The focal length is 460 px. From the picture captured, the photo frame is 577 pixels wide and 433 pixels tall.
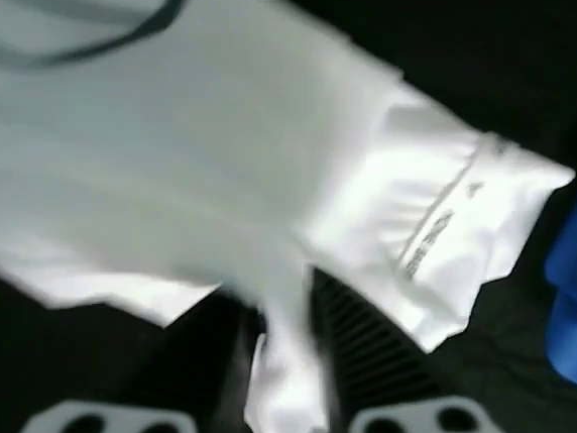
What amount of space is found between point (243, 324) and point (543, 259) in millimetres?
115

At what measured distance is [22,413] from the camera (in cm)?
17.9

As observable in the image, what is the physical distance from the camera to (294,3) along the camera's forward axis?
0.13 metres

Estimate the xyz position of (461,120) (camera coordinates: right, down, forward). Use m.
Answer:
(0.055, -0.031, 0.146)

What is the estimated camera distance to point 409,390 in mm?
86

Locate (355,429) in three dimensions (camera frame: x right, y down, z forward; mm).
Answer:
(11, 34, 74)

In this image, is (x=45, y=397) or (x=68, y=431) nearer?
(x=68, y=431)

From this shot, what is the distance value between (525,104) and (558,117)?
0.040 feet

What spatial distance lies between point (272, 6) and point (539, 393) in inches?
6.88

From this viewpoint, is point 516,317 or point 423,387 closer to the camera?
point 423,387

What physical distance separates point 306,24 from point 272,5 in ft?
0.04

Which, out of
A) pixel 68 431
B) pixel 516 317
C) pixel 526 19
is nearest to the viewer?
pixel 68 431

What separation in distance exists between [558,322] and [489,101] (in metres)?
0.07

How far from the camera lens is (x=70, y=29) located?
0.13 meters

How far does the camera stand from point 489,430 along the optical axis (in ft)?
0.25

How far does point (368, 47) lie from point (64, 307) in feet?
0.45

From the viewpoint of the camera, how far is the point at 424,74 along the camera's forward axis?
5.57 inches

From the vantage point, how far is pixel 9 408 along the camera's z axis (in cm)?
17.8

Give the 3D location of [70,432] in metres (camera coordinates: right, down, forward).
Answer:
(-0.035, 0.035, 0.076)

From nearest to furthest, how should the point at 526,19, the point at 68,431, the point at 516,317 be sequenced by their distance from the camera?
the point at 68,431, the point at 526,19, the point at 516,317

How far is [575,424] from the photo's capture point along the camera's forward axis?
188 mm

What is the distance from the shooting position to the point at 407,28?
13.7cm

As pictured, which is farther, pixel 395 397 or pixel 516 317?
pixel 516 317
